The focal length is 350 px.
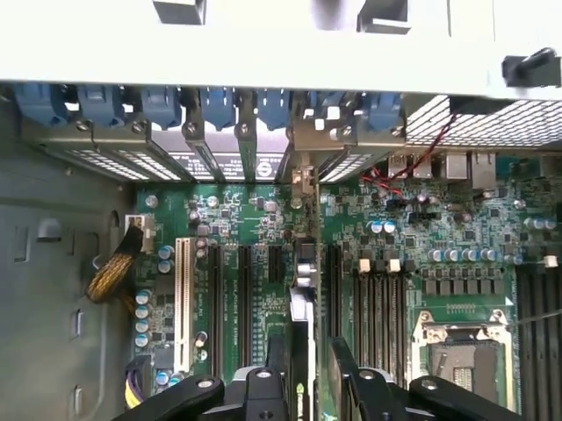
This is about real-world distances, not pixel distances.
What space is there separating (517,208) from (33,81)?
29.8cm

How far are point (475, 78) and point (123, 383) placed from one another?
0.25 metres

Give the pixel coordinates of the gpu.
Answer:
(299, 320)

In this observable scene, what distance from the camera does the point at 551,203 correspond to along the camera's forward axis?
262mm

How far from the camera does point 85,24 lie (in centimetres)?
9.0

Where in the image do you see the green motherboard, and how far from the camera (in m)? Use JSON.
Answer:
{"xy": [255, 220], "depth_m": 0.243}

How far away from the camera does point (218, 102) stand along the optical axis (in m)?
0.12

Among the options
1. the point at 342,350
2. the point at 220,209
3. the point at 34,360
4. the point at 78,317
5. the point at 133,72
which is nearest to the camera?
the point at 133,72

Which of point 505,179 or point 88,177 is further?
point 505,179

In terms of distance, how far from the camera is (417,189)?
0.824 ft

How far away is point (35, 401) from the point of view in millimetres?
141

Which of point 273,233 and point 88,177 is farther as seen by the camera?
point 273,233

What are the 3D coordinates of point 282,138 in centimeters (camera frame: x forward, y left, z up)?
(13.8, -0.1, 3.0)

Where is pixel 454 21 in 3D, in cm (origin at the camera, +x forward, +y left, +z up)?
(29.2, -14.9, 16.6)

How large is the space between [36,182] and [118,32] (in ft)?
0.27

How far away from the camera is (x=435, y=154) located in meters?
0.23

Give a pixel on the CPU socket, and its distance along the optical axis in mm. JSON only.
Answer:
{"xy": [461, 346], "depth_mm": 246}

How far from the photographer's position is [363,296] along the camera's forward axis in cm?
24.3

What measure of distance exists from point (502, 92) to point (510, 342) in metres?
0.23

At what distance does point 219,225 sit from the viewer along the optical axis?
9.49 inches
